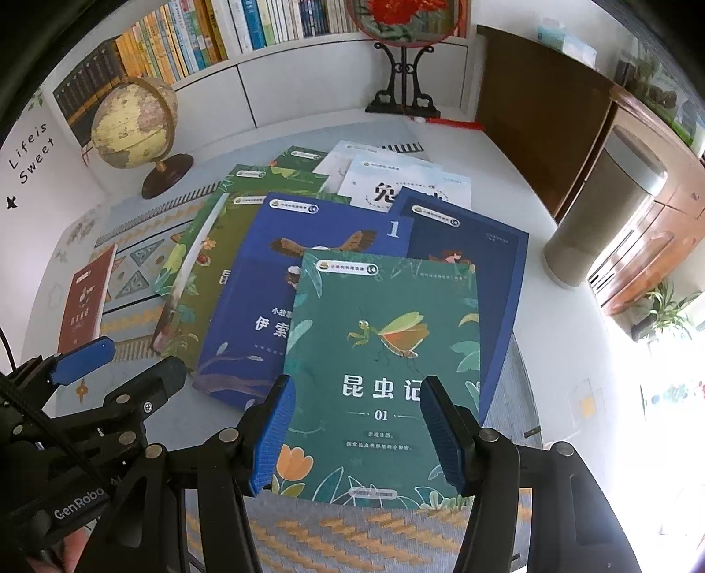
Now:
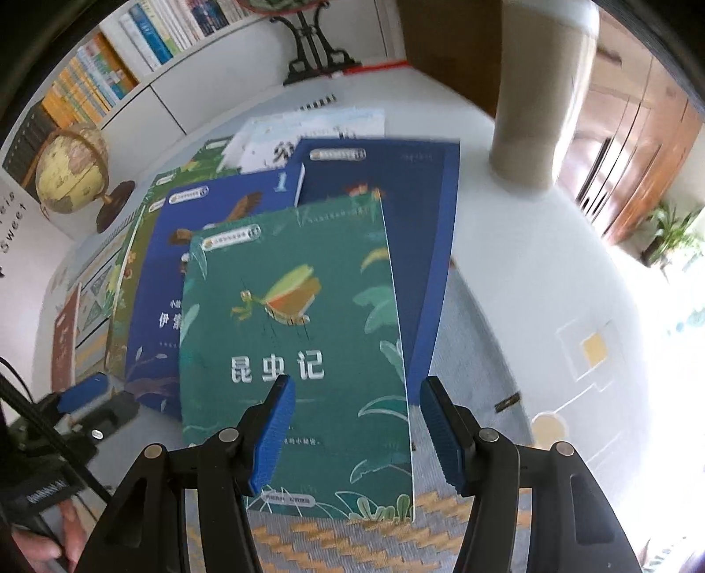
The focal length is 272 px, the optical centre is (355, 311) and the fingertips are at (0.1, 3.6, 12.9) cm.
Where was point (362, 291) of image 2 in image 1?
[458, 342]
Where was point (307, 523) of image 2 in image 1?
[382, 514]
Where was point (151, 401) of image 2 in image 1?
[232, 398]
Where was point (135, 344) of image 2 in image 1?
[218, 339]
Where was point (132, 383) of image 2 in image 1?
[208, 376]
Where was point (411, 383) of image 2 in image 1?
[480, 411]
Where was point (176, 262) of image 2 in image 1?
[280, 271]
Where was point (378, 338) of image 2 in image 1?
[465, 378]
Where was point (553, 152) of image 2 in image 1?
[592, 261]
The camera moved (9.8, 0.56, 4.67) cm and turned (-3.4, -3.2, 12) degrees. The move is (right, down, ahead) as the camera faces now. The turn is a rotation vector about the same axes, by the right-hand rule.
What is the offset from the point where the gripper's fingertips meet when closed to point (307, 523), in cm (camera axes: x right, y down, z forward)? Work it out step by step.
Match in image 1: (382, 514)
Lens distortion: too large to triangulate
Depth by eye ≈ 13.8 cm
Right of the camera ≈ -3.2 cm
Down from the camera ≈ 14.1 cm
Offset = (right, down, depth) - fingertips = (-3.2, 14.1, 13.8) - (0.1, 3.6, 12.9) = (-3.3, 10.5, 0.9) cm
If I closed now, would that point be between the fingertips? no
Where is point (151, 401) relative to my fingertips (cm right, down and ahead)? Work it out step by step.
Match in image 1: (232, 398)
Lens distortion: too large to triangulate
Depth by eye ≈ 17.8 cm
Right of the camera ≈ -17.8 cm
Down from the camera ≈ 7.8 cm
Offset = (right, down, depth) - fingertips = (-17.8, 7.8, 17.8) - (0.1, 3.6, 12.9) = (-17.9, 4.2, 4.9) cm
If I closed now, would that point be between the fingertips? no
